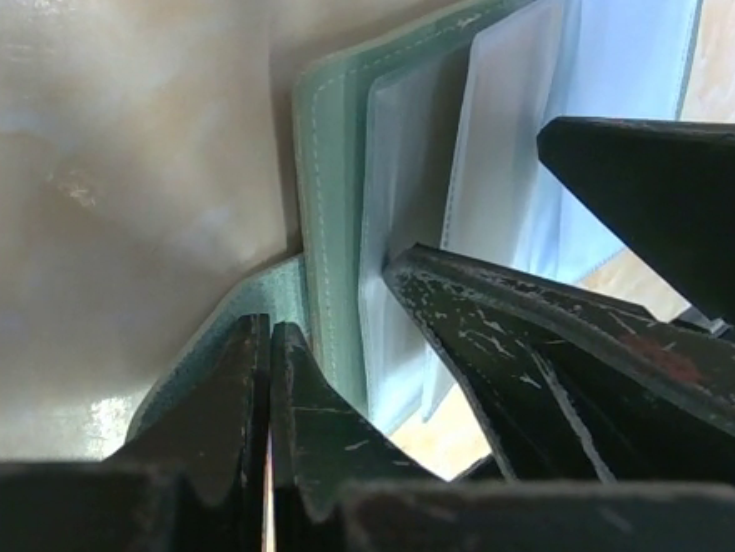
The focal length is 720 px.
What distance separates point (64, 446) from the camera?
0.128 meters

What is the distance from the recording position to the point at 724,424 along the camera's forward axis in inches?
4.26

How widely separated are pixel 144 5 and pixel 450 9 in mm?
72

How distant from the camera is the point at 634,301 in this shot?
310 mm

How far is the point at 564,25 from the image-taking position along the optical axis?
18.0 centimetres

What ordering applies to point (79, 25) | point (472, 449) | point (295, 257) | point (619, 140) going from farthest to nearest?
point (472, 449) → point (619, 140) → point (295, 257) → point (79, 25)

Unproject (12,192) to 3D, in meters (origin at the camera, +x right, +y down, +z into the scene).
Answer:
(-0.053, -0.012, 0.101)

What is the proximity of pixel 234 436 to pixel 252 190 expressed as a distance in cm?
6.2

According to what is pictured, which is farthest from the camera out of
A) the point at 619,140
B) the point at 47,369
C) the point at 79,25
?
the point at 619,140

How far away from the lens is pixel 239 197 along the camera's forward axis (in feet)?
0.442

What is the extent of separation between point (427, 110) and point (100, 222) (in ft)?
0.245

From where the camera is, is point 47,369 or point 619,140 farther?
point 619,140

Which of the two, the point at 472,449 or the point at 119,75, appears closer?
the point at 119,75

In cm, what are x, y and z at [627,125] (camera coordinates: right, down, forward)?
(6.0, -3.5, 17.6)

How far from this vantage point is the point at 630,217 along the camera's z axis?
0.619 feet

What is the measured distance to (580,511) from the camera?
0.034 meters

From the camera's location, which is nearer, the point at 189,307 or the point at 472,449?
the point at 189,307

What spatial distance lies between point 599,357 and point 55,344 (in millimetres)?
91

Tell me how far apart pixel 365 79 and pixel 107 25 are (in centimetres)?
5.4

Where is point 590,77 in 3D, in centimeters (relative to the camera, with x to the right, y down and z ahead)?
(5.8, -5.3, 19.9)

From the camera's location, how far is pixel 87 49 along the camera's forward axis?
0.101 metres

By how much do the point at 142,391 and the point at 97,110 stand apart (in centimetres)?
5.7

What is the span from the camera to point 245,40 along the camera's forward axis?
0.121m
